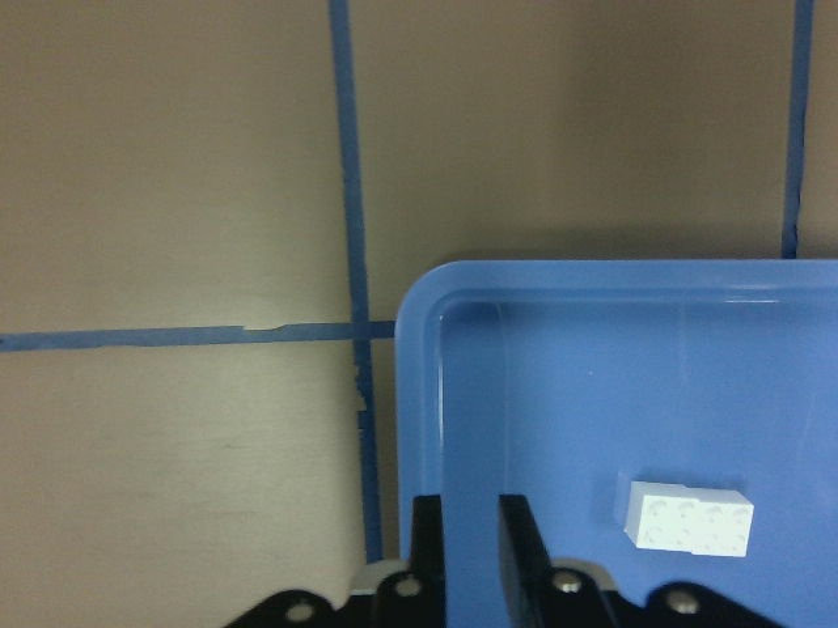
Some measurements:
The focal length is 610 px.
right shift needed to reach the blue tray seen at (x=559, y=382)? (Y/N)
Y
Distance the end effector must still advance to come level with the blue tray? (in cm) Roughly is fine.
Around 19 centimetres
